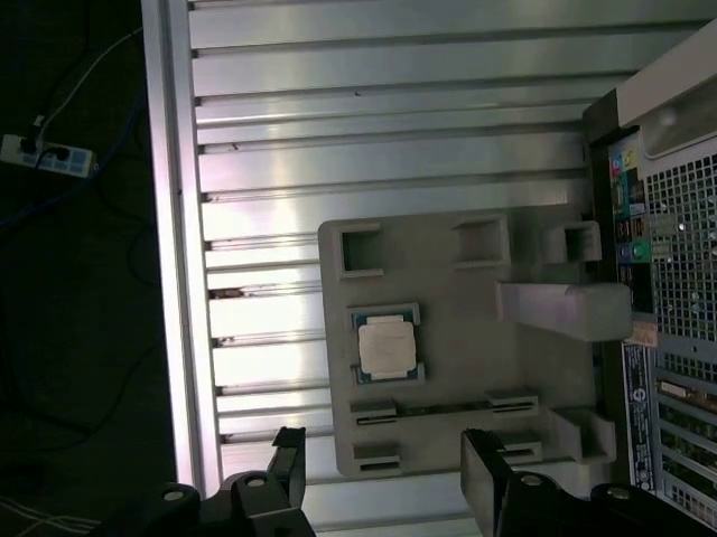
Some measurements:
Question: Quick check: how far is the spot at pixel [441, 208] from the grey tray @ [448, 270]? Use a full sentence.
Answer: The 3D distance between the spot at pixel [441, 208] and the grey tray @ [448, 270] comes to 5.1 cm.

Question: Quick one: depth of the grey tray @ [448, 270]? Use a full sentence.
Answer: Along the camera's viewing axis, the grey tray @ [448, 270] is 35.9 cm out.

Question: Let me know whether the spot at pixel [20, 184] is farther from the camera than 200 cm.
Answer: no

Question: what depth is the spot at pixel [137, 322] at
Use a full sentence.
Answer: From the viewpoint of this photo, the spot at pixel [137, 322] is 116.3 cm away.

